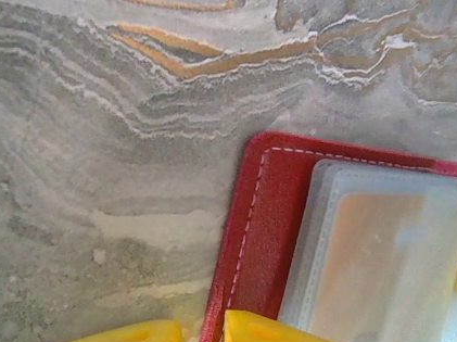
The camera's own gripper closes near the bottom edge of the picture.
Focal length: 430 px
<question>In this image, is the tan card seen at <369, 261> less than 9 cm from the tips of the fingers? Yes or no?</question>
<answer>Yes</answer>
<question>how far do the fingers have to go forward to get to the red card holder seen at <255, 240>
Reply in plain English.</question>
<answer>Still 1 cm.</answer>
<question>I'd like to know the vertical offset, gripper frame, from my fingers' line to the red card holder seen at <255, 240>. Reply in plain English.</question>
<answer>2 cm up relative to the gripper axis.</answer>
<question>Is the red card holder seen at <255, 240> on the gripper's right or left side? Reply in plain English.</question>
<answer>Pretty sure it's right.</answer>
